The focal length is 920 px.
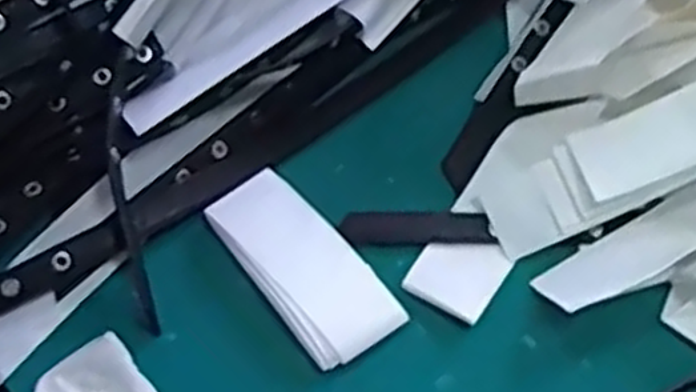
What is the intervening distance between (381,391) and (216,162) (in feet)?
0.543

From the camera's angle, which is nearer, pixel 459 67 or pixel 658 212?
pixel 658 212

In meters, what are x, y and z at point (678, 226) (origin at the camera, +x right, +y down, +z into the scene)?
(0.184, 0.017, 0.528)

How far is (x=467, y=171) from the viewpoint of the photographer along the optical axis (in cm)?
56.4

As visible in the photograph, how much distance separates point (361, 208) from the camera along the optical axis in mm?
548

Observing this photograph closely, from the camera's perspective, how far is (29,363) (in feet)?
1.617

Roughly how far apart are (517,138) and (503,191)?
35 millimetres

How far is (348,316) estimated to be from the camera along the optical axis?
0.512m

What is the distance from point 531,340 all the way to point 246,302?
0.161m

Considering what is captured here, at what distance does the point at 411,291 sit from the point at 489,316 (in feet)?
0.149

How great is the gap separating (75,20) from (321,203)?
0.186 meters

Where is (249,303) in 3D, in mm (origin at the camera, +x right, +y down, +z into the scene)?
(-55, 60, 512)

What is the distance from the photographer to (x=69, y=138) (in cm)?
52.7

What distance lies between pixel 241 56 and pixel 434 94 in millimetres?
128

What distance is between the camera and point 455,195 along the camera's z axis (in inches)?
21.99

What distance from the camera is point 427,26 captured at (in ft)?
1.990

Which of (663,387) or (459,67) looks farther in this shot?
(459,67)

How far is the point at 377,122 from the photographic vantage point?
1.884 feet

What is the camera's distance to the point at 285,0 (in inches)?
22.03

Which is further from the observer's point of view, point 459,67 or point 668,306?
point 459,67

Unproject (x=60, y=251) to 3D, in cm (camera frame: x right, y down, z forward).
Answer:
(-15.8, 3.0, 49.9)
